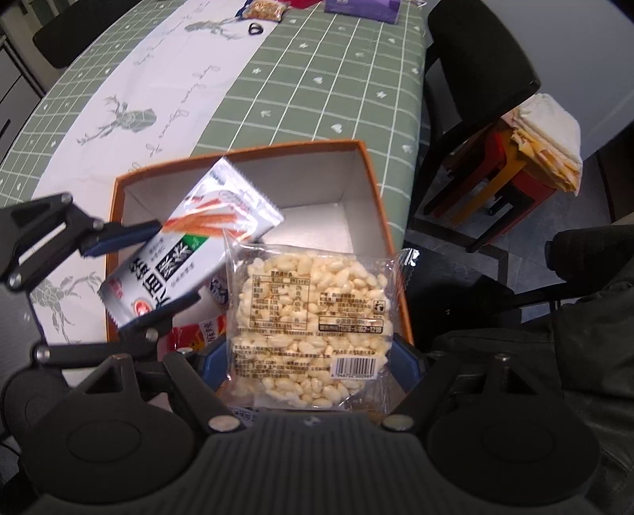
the white deer runner at (139, 99) depth from viewpoint (centimetres) = 36.9
the green checked table at (317, 71) or pixel (474, 230) in front = green checked table at (317, 71)
measured depth of pixel (522, 86) (centimetres) = 28.6
